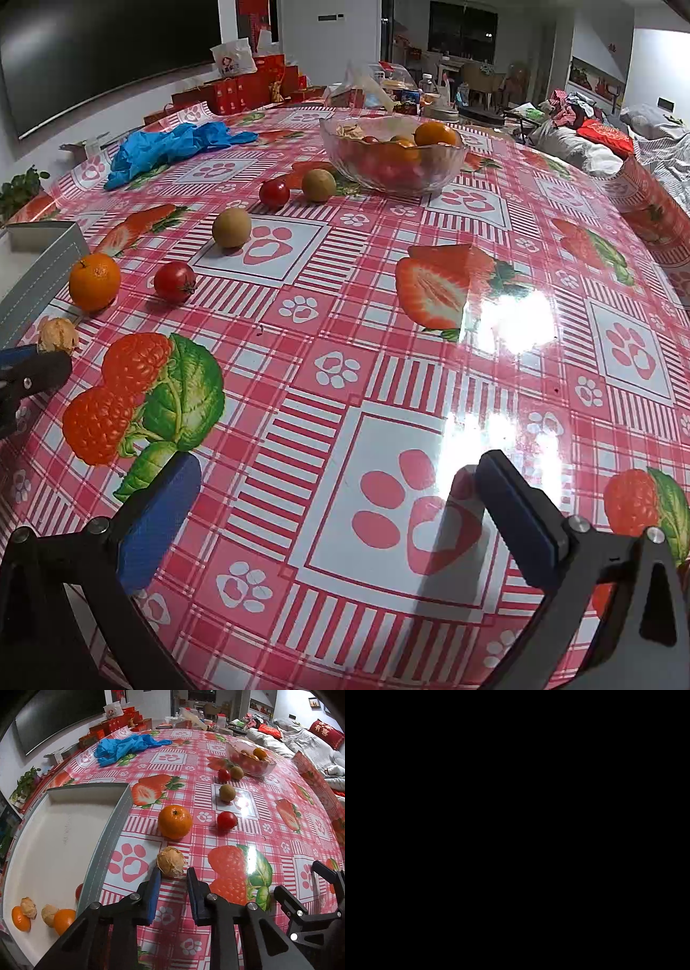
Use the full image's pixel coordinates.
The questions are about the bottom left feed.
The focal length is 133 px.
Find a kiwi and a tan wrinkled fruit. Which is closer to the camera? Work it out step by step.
Kiwi: pixel (227, 792), depth ~ 16.9 cm
Tan wrinkled fruit: pixel (171, 864), depth ~ 11.1 cm
Depths: 11.1 < 16.9
Closer to the camera: tan wrinkled fruit
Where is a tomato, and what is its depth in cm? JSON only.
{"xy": [227, 820], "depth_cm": 14.4}
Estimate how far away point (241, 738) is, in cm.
46.5
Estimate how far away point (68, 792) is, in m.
0.17
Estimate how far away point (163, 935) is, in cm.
9.7
